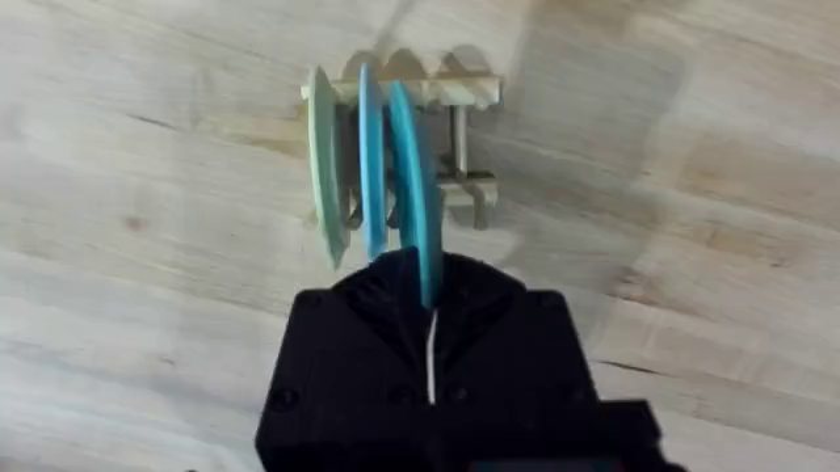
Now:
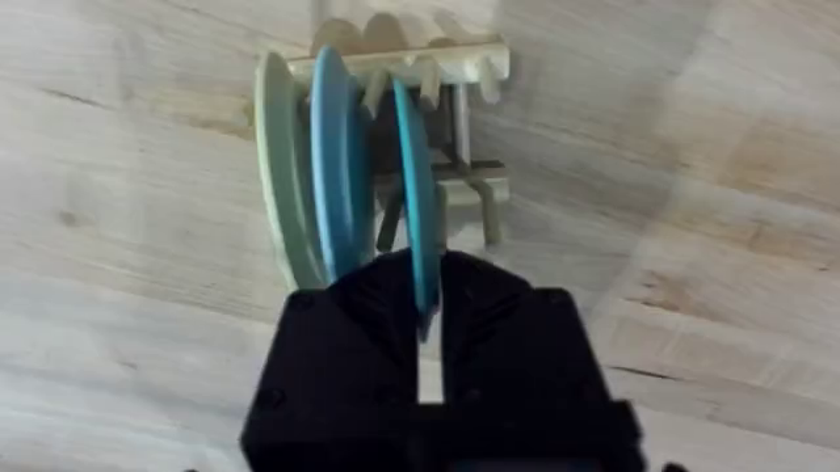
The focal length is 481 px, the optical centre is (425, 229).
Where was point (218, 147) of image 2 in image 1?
[264, 161]
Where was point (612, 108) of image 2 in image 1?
[582, 126]
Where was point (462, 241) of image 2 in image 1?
[459, 242]
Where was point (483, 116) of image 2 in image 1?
[478, 133]
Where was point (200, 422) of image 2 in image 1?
[226, 421]
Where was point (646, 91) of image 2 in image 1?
[608, 112]
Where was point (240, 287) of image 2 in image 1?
[273, 285]
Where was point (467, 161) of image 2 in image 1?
[464, 171]
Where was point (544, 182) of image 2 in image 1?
[530, 189]
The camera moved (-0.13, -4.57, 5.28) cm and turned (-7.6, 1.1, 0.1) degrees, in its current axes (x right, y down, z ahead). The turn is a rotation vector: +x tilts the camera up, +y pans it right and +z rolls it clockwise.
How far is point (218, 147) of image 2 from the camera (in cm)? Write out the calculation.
In image 1: (264, 161)
Lens distortion: small
Corrected for the turn = (264, 161) rotated by (7.6, -1.1, -0.1) degrees = (249, 94)
Parallax in y = 94 - 147 = -53 px
Pixels from centre = 94 - 229 = -135 px
Depth = (focal length × move down - pixels from centre × move ahead) / parallax = (481 × (-4.57) - (-135) × 5.28) / (-53) = (-2198.17 - (-712.8)) / (-53) = -1485.37 / (-53) = 28.0 cm
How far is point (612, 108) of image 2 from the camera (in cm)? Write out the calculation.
In image 1: (582, 126)
Lens distortion: small
Corrected for the turn = (582, 126) rotated by (7.6, -1.1, -0.1) degrees = (577, 57)
Parallax in y = 57 - 108 = -51 px
Pixels from centre = 57 - 229 = -172 px
Depth = (focal length × move down - pixels from centre × move ahead) / parallax = (481 × (-4.57) - (-172) × 5.28) / (-51) = (-2198.17 - (-908.16)) / (-51) = -1290.01 / (-51) = 25.3 cm
